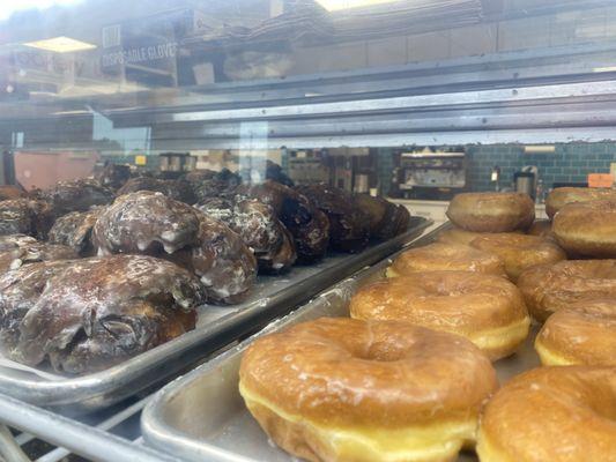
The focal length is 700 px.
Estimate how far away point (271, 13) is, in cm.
47.1
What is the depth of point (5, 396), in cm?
33.3
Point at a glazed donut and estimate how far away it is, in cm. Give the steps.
Location: (451, 306)
Edges: (358, 292), (529, 320)
Span in the image = √((529 - 358)² + (320 - 292)²) = 173 px
Actual span ≈ 9.3 cm
Depth = focal length × actual span / span in the image = 700 × 9.3 / 173 = 37.6 cm
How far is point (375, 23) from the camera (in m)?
0.455
